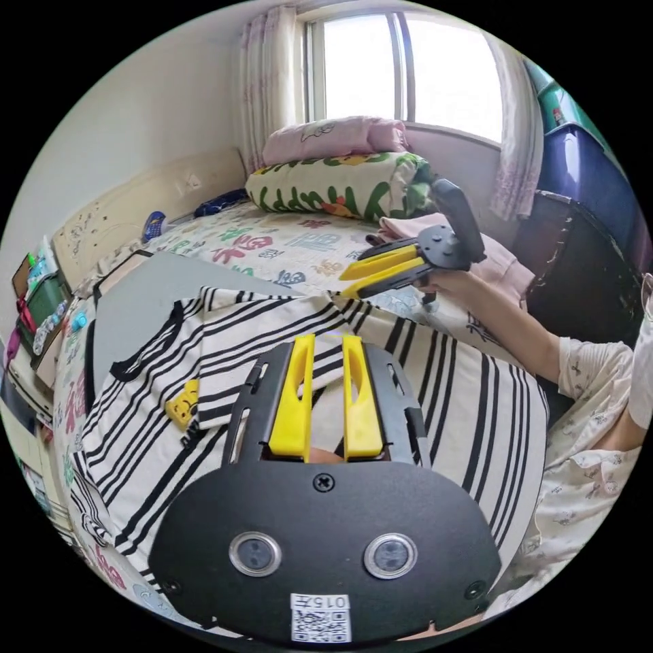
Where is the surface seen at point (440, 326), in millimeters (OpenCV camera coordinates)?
(282, -18, 442)

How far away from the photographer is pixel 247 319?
443mm

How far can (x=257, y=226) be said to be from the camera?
3.519 ft

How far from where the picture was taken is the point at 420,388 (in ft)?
1.042

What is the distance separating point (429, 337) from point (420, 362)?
0.253 feet

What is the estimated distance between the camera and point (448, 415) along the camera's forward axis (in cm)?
28.0

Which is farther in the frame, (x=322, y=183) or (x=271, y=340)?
(x=322, y=183)

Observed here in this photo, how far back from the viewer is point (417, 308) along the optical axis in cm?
48.4

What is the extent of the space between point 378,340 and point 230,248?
84.1cm

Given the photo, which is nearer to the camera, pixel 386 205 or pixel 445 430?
pixel 445 430

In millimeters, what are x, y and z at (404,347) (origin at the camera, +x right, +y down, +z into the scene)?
(154, 29, 378)

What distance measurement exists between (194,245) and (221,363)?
1.086 m

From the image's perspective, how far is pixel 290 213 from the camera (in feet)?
4.077

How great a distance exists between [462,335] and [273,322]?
1.555 ft

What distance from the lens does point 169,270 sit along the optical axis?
0.740m

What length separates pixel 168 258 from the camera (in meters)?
0.882

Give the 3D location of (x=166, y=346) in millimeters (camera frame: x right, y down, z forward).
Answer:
(-422, 35, 386)

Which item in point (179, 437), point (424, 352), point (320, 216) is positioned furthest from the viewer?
point (320, 216)

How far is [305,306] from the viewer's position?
18.22 inches

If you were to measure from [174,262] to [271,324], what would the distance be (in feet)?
2.928

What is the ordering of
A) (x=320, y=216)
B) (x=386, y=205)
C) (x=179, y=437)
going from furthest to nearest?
(x=320, y=216), (x=386, y=205), (x=179, y=437)

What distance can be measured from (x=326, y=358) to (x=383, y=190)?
0.953 meters
